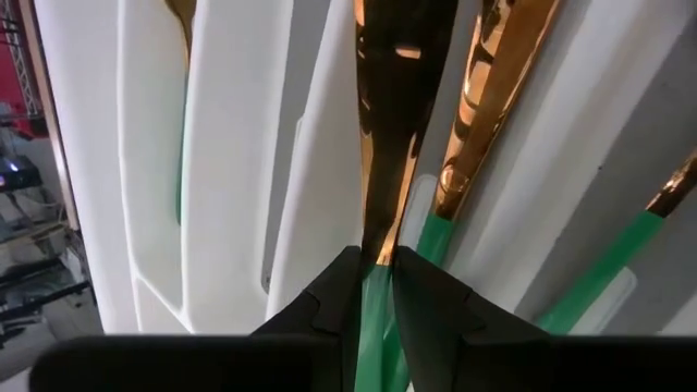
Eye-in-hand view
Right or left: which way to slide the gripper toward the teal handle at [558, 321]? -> Right
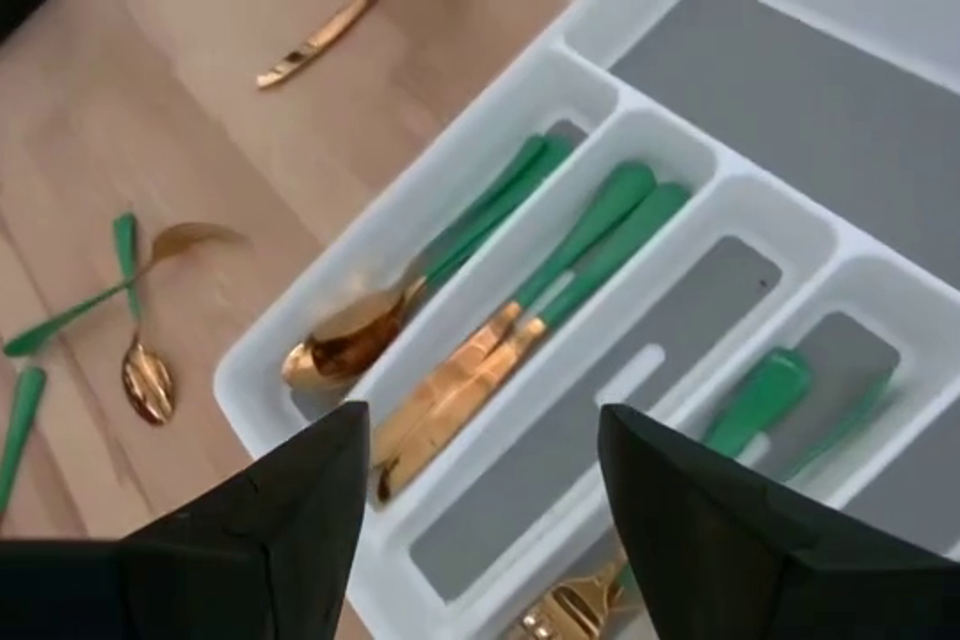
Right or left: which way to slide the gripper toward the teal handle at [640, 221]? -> Right
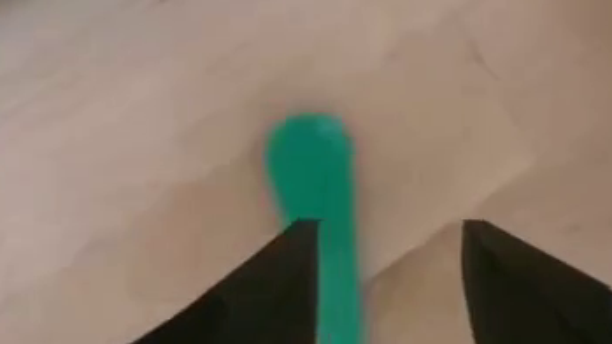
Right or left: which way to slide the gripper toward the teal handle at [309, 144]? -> Left
